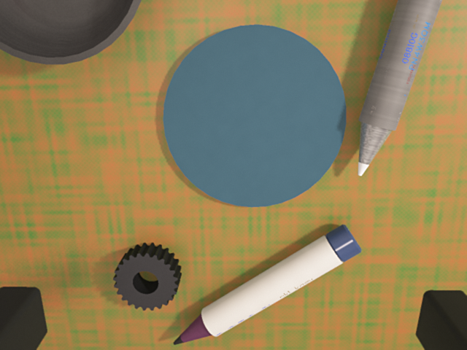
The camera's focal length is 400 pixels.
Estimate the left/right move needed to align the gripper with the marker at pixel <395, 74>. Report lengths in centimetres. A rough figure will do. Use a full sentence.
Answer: The lateral move that lines the hand up with the marker at pixel <395, 74> is 7 cm to the right.
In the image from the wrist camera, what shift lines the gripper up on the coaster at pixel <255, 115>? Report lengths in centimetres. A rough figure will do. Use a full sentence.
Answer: Pointing the fingers straight at the coaster calls for a shift of 1 cm to the right and 3 cm up.
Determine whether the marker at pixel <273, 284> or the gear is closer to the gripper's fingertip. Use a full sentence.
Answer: The fingertips lie closer to one of the marker at pixel <273, 284> and the gear: the marker.
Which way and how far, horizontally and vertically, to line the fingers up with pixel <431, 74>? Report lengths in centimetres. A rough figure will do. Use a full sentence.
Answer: Centering the claw on pixel <431, 74> means moving it 10 cm to the right and 5 cm up.
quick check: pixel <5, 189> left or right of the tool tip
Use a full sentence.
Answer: For alignment with pixel <5, 189>, the direction of travel is left.
